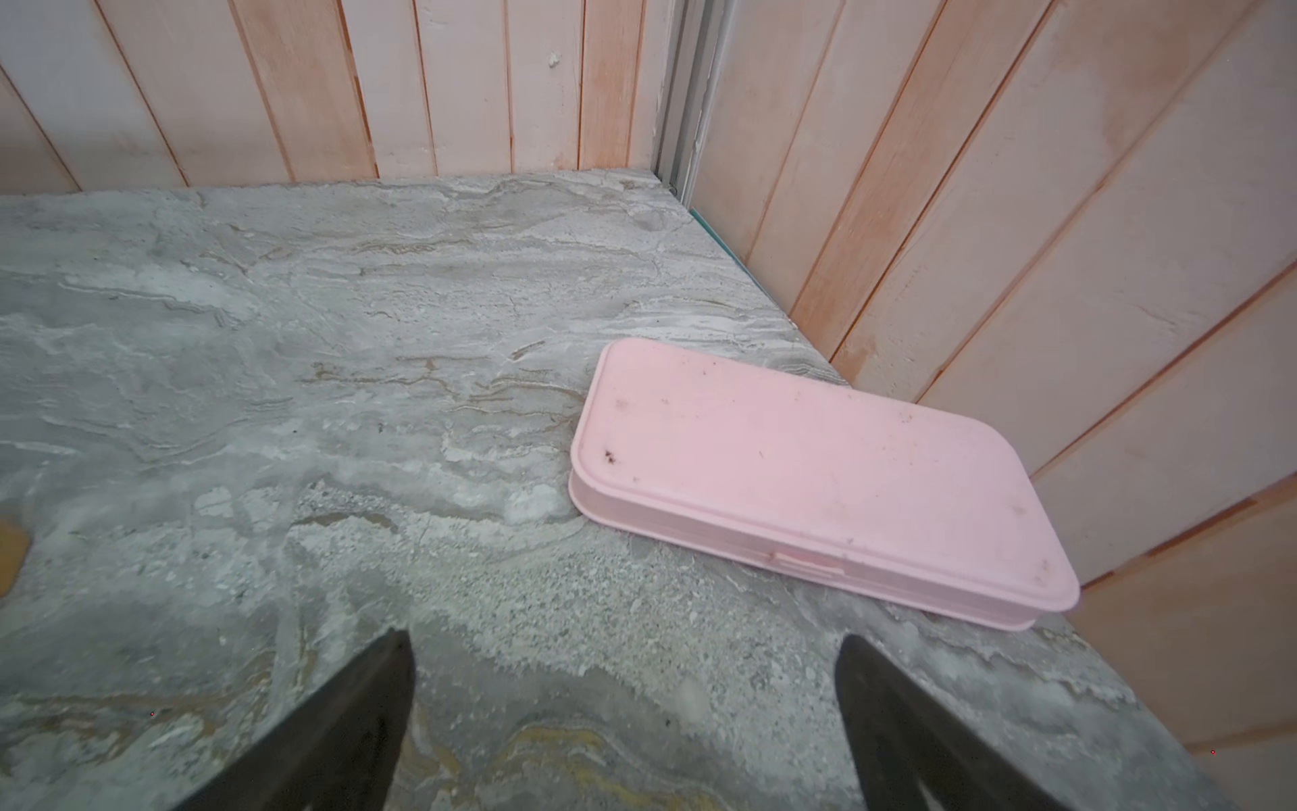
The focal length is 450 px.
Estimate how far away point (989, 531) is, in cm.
18.4
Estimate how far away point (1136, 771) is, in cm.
16.2
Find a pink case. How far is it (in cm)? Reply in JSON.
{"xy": [835, 485], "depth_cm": 18.8}
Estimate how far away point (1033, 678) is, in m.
0.18
